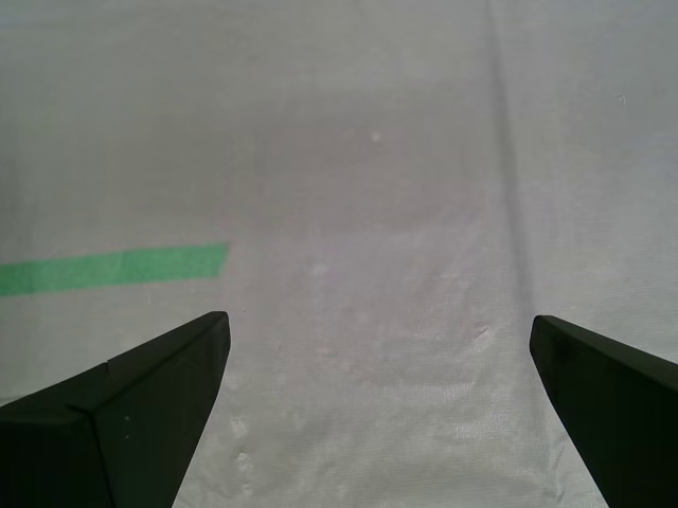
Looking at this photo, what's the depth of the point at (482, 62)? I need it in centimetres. around 23.4 cm
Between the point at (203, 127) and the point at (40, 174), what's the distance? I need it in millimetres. around 102 mm
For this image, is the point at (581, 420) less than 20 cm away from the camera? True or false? true
